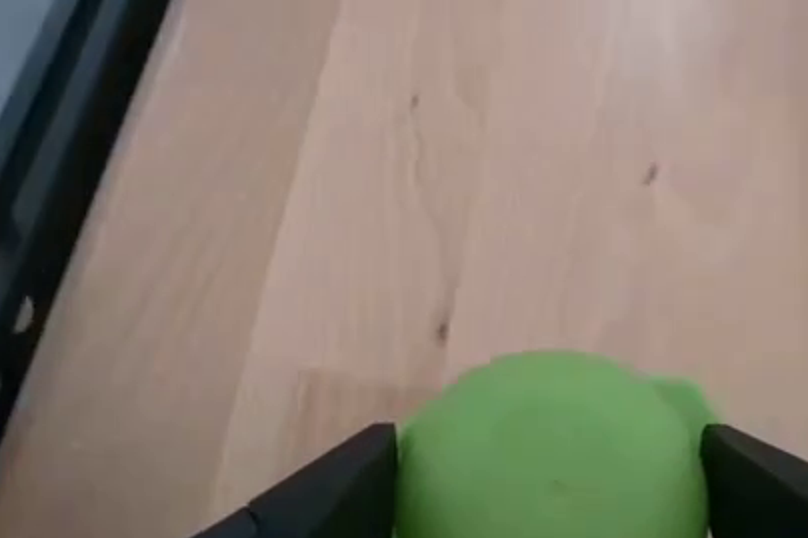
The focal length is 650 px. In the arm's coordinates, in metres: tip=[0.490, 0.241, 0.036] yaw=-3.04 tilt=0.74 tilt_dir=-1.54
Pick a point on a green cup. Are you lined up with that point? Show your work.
Green cup: pixel (549, 507)
Spot straight below the gripper: (548, 467)
Error right in the image: about -0.002 m
Error up in the image: about -0.009 m
Image right, in the arm's axes = (cos(yaw), sin(yaw)) = (cos(-3.04), sin(-3.04)) = (-0.995, -0.101)
Image up, in the arm's axes = (-sin(yaw), cos(yaw)) = (0.101, -0.995)
Move = error right * image right + error up * image up = -0.002 * (-0.995, -0.101) + (-0.009) * (0.101, -0.995) = (0.001, 0.009) m
New position = tip + move = (0.490, 0.241) + (0.001, 0.009) = (0.491, 0.250) m
Distance to move = sqrt(0.001^2 + 0.009^2) = 0.009 m
Lined up (within 0.02 m)? 0.009 < 0.02, so yes
